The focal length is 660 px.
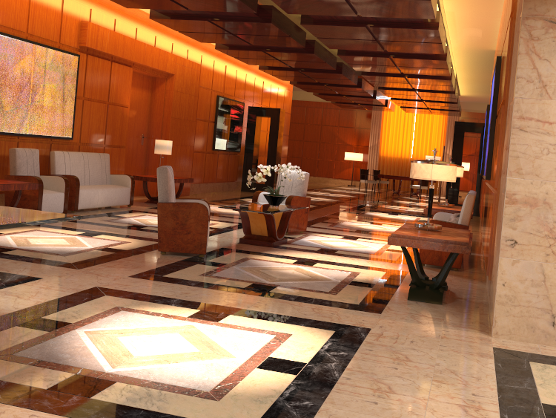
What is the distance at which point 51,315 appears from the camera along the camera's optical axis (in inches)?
181

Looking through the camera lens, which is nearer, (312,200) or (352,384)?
(352,384)

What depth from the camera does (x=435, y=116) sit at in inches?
1128

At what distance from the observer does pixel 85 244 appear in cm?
759

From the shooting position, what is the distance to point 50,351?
3.84 metres

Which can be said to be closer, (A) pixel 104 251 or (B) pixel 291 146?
(A) pixel 104 251

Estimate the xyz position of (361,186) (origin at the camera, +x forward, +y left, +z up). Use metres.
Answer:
(29.96, -3.82, 1.02)

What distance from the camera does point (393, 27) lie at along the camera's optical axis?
9.83 meters

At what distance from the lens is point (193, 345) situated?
13.6ft

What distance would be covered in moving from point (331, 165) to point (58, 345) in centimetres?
2671

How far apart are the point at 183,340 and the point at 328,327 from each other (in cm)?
113

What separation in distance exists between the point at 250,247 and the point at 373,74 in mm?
8590

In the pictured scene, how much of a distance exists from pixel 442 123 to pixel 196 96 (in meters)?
16.0

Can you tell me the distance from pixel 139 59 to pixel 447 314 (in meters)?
9.27

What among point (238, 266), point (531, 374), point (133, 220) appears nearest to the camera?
point (531, 374)

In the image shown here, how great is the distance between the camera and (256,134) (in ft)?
62.9

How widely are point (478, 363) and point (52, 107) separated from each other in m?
8.52

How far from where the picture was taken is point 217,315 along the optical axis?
491 cm

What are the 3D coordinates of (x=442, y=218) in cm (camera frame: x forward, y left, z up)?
(949, -239, -14)

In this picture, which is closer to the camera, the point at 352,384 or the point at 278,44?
the point at 352,384

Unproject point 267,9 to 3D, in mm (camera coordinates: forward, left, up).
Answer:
(10383, 163, 3201)

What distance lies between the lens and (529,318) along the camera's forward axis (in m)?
4.83

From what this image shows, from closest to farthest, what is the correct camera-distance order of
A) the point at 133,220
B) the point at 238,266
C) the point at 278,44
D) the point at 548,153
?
the point at 548,153 < the point at 238,266 < the point at 133,220 < the point at 278,44
